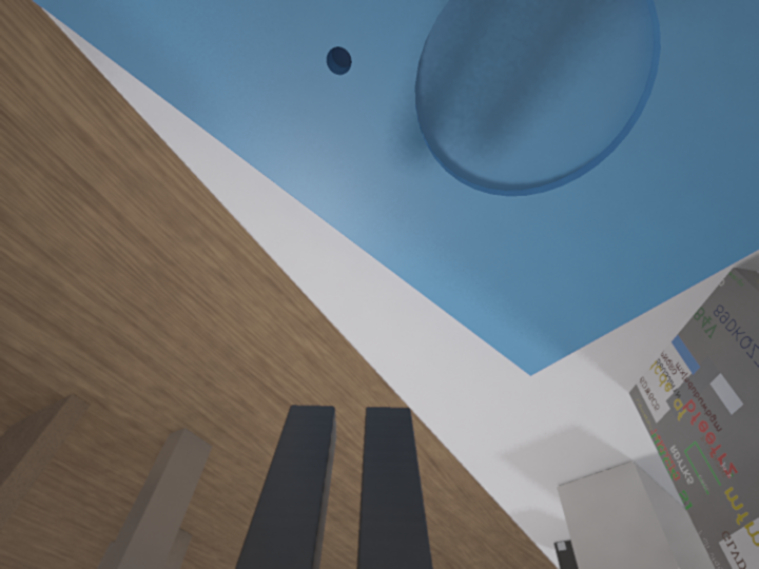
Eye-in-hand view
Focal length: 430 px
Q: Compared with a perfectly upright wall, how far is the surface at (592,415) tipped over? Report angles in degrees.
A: 90
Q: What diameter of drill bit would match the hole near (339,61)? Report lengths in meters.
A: 0.006
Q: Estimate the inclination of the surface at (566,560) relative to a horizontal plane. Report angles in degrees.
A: 90
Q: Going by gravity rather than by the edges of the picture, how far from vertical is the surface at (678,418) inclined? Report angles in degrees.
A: 0
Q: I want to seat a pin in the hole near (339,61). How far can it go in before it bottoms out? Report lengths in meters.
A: 0.009
